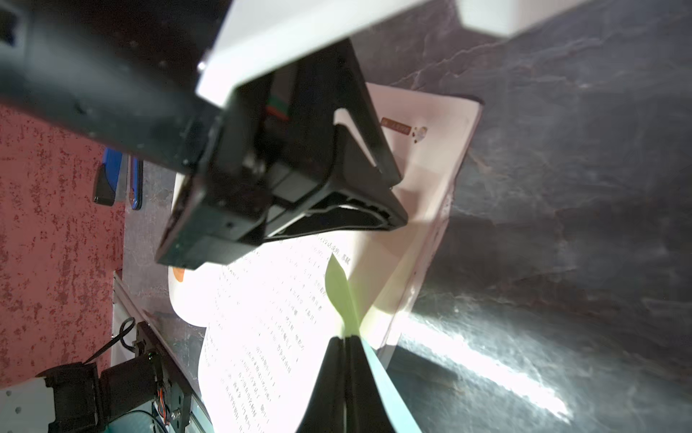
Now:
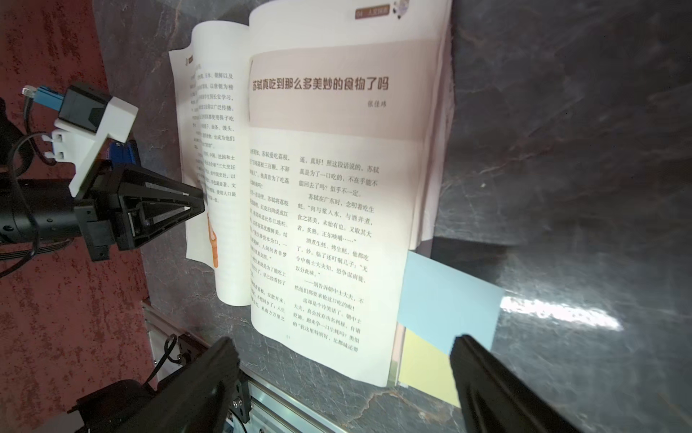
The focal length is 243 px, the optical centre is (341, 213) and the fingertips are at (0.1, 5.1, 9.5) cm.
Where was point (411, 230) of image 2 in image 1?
[379, 332]
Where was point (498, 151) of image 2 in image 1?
[479, 283]
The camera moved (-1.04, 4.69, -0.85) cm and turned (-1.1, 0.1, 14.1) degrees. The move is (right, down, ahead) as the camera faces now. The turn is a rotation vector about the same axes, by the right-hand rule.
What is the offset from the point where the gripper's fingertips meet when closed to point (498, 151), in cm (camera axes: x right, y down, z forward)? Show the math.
Same point in image 1: (479, 283)
Lens distortion: small, but non-square pixels can throw off triangulation
Depth by eye ≈ 13.9 cm
Right of the camera ≈ 9.0 cm
Down from the camera ≈ -3.3 cm
From the fingertips = (right, down, depth) - fingertips = (9.0, -3.3, 13.9) - (0.1, 5.1, 9.5) = (8.9, -8.4, 4.4) cm
If I closed now, would that point be between the fingertips? no
